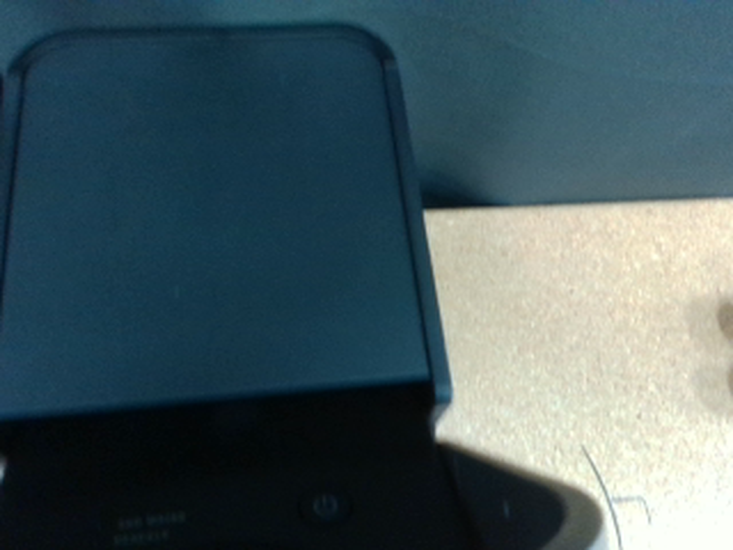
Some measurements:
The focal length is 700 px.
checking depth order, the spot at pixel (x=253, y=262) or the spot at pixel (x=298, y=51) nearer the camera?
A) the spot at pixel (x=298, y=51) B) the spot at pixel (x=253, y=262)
B
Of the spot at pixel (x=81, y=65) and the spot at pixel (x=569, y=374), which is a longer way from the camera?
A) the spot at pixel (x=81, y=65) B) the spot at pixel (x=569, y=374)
B
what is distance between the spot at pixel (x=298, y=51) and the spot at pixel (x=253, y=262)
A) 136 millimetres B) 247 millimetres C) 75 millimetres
C
